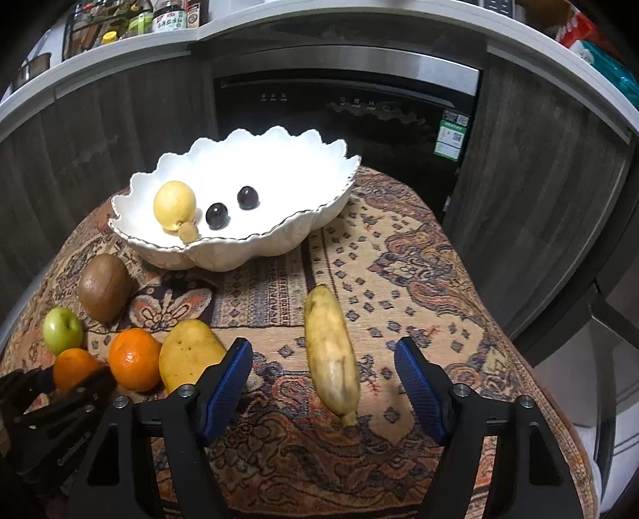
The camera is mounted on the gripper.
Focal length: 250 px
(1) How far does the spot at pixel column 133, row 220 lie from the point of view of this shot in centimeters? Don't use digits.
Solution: Twenty-one centimetres
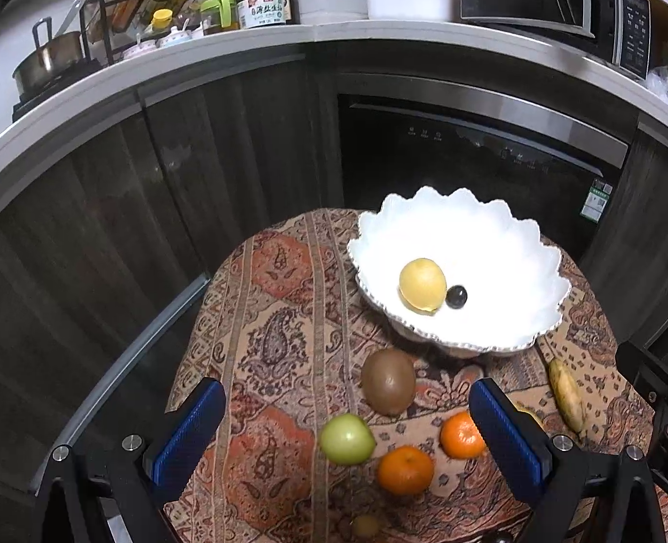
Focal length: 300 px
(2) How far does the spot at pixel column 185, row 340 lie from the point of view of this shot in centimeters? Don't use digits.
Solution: Fifty-one centimetres
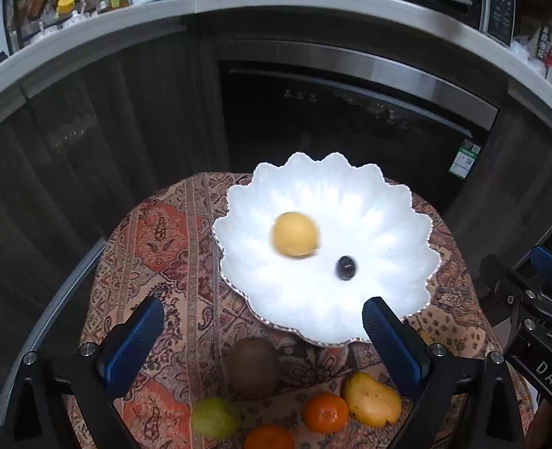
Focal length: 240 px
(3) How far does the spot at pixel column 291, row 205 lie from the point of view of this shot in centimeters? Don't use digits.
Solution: Thirty-six centimetres
